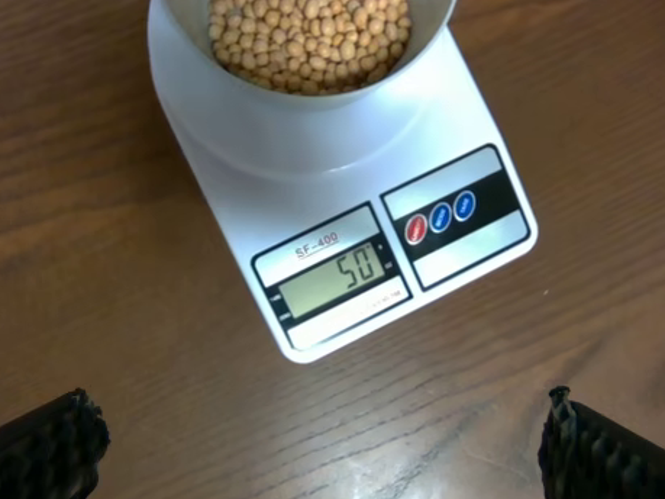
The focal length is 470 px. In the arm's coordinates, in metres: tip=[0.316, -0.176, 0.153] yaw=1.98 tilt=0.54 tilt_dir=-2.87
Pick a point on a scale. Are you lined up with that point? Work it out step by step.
Scale: pixel (362, 189)
Spot straight below the gripper: (301, 349)
Gap right in the image ≈ 0.030 m
Gap up in the image ≈ 0.081 m
Image right, in the arm's axes = (cos(yaw), sin(yaw)) = (cos(1.98), sin(1.98)) = (-0.398, 0.917)
Image up, in the arm's axes = (-sin(yaw), cos(yaw)) = (-0.917, -0.398)
Move = gap right * image right + gap up * image up = 0.030 * (-0.398, 0.917) + 0.081 * (-0.917, -0.398) = (-0.086, -0.005) m
Goal = tip + move = (0.316, -0.176) + (-0.086, -0.005) = (0.230, -0.181) m
Distance to move = sqrt((-0.086)^2 + (-0.005)^2) = 0.086 m
Lined up (within 0.02 m)? 0.086 >= 0.02, so no
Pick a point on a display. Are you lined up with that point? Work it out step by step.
Display: pixel (354, 269)
Spot straight below the gripper: (301, 349)
Gap right in the image ≈ 0.026 m
Gap up in the image ≈ 0.041 m
Image right, in the arm's axes = (cos(yaw), sin(yaw)) = (cos(1.98), sin(1.98)) = (-0.398, 0.917)
Image up, in the arm's axes = (-sin(yaw), cos(yaw)) = (-0.917, -0.398)
Move = gap right * image right + gap up * image up = 0.026 * (-0.398, 0.917) + 0.041 * (-0.917, -0.398) = (-0.048, 0.008) m
Goal = tip + move = (0.316, -0.176) + (-0.048, 0.008) = (0.268, -0.168) m
Distance to move = sqrt((-0.048)^2 + 0.008^2) = 0.049 m
Lined up (within 0.02 m)? 0.049 >= 0.02, so no
